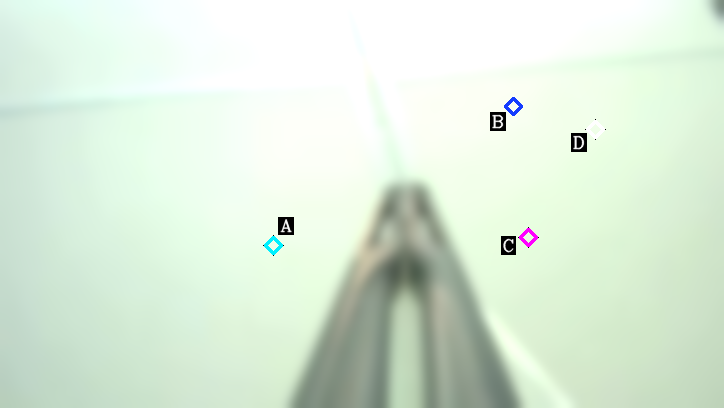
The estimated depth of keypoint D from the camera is 58.1 cm.
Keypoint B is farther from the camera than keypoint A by 12.5 cm.
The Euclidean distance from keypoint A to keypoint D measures 56.0 cm.
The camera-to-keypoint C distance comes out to 50.4 cm.
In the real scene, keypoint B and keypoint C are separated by 21.9 cm, point to point.
